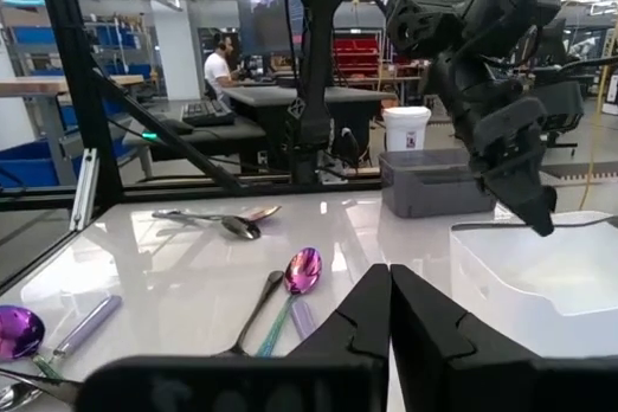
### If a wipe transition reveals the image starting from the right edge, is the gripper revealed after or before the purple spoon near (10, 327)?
before

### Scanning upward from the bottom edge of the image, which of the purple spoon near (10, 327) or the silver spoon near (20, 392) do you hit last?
the purple spoon

